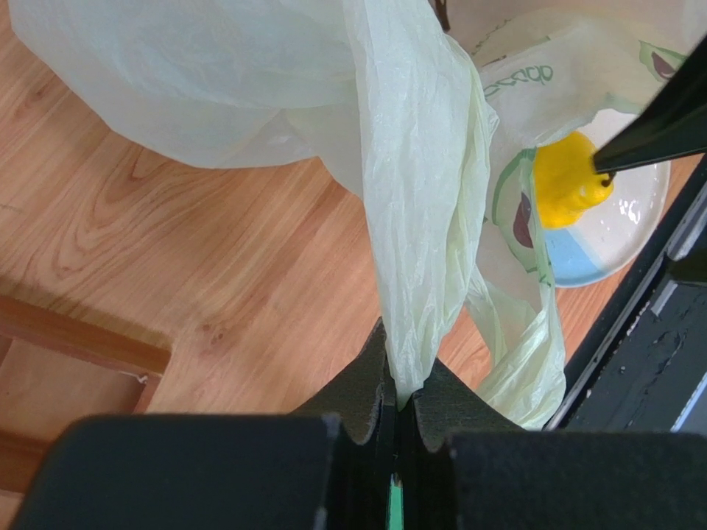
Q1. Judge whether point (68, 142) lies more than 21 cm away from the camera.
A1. yes

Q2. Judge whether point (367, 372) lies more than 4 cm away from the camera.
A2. yes

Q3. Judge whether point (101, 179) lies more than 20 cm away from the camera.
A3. yes

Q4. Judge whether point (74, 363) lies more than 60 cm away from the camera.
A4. no

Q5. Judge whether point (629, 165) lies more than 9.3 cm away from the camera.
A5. yes

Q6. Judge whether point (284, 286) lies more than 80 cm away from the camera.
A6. no

